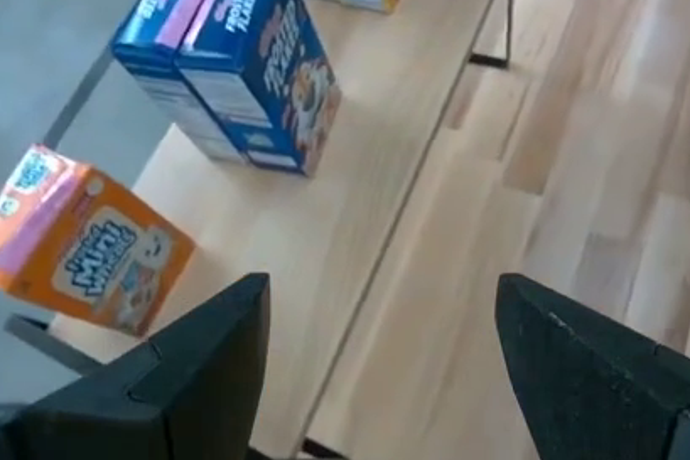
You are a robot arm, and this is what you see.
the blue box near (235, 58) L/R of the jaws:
left
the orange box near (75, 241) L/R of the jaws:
left
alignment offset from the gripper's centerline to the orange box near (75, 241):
14.4 cm left, then 5.5 cm down
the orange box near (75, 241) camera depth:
27.3 cm
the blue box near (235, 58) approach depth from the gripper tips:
18.2 cm
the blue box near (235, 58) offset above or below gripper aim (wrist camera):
3.1 cm up
